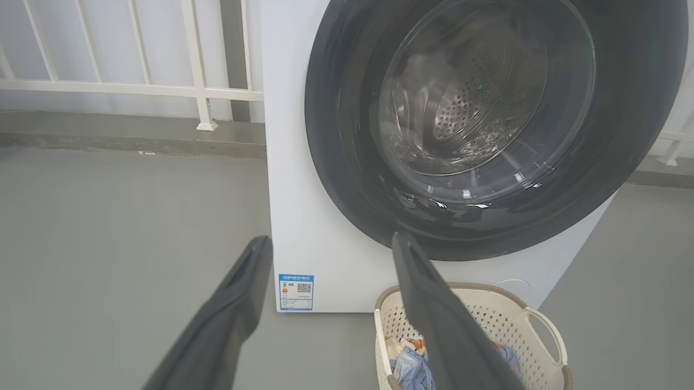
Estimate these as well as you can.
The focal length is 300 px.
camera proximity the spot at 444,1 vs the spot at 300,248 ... The spot at 444,1.
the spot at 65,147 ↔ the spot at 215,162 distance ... 0.533 meters.
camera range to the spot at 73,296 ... 0.598 meters.
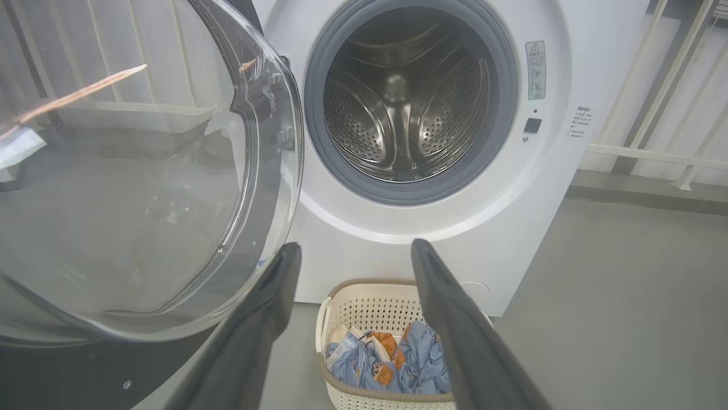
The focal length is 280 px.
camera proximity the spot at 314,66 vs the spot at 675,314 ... The spot at 314,66.
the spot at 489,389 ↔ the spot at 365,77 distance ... 0.729 meters.
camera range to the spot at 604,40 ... 0.360 meters.
